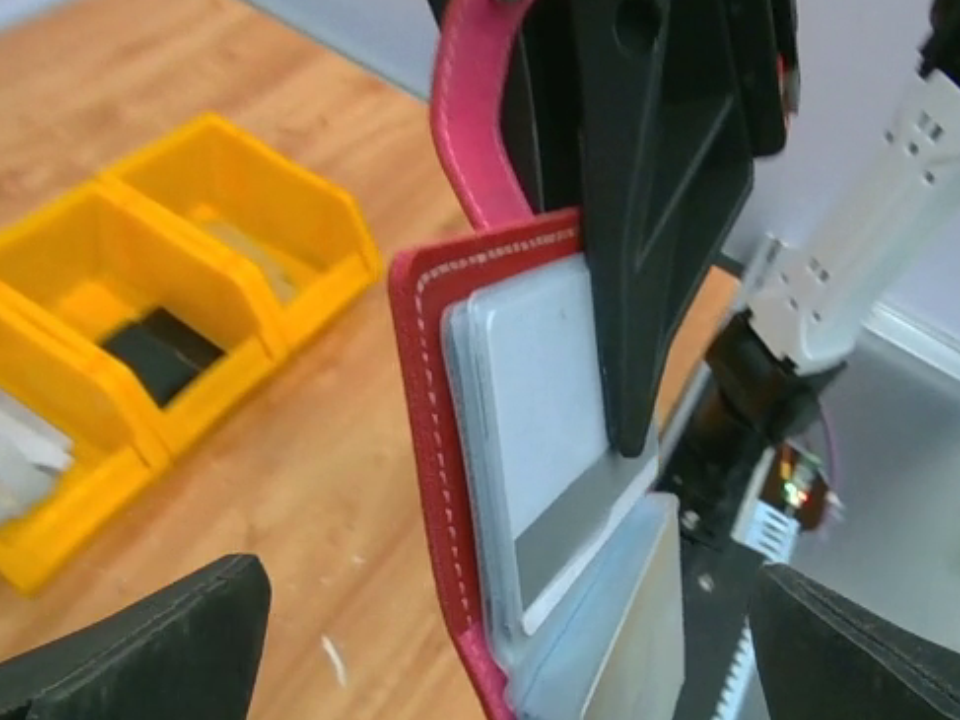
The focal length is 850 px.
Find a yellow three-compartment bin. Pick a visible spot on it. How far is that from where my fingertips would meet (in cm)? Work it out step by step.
Where the fingertips would meet: pixel (499, 570), depth ≈ 14.9 cm
Yellow three-compartment bin: pixel (137, 237), depth ≈ 60.2 cm
Ahead = object depth - fingertip depth = 60.2 - 14.9 = 45.3 cm
Right of the fingertips ≈ -26.0 cm
Down from the fingertips ≈ -18.0 cm
Distance = sqrt(ahead^2 + right^2 + down^2) = sqrt(45.3^2 + (-26.0)^2 + (-18.0)^2) = 55.2 cm
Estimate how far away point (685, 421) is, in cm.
72.1
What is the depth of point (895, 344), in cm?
86.2
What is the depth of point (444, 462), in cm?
12.4
